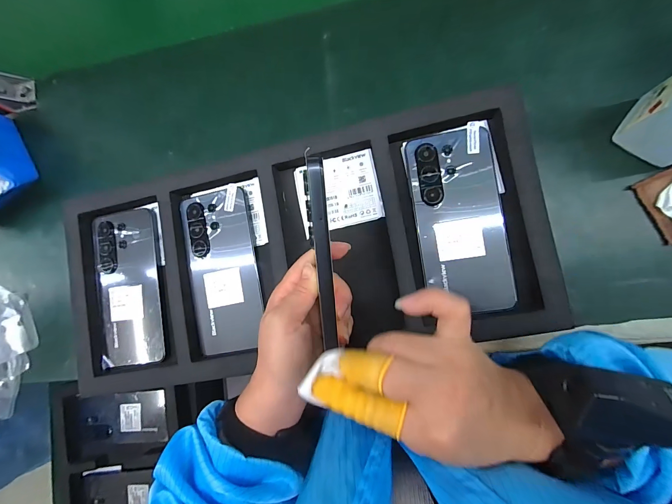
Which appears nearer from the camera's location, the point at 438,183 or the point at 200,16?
the point at 438,183

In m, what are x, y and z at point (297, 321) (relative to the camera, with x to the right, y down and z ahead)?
(-0.028, 0.051, 0.233)

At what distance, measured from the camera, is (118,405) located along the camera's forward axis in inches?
19.72

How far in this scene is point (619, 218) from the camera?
0.29 meters

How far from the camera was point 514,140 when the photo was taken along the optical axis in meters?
0.28

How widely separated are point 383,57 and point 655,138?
25.2 centimetres

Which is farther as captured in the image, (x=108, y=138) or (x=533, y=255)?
(x=108, y=138)

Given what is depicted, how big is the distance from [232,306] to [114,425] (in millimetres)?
363

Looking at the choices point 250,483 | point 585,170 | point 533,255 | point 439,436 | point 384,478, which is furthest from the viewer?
point 585,170

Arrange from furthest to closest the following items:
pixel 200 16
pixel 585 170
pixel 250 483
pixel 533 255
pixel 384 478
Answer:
pixel 200 16
pixel 585 170
pixel 533 255
pixel 250 483
pixel 384 478

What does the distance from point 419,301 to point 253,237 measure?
206mm

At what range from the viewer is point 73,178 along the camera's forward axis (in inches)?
15.60

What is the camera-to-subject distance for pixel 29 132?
42.1 centimetres

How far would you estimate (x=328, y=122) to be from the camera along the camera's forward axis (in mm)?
337

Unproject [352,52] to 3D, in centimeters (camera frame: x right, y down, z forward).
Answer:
(1.8, -21.6, 34.3)

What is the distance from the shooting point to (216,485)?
234 millimetres

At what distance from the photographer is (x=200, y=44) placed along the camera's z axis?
1.245ft

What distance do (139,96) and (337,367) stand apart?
413mm

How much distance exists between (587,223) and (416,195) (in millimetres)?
163

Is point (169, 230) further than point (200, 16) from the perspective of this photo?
No

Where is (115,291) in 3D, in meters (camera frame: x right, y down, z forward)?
(-0.252, 0.045, 0.362)

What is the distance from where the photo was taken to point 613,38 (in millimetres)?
308

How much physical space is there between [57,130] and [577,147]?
61.6 centimetres
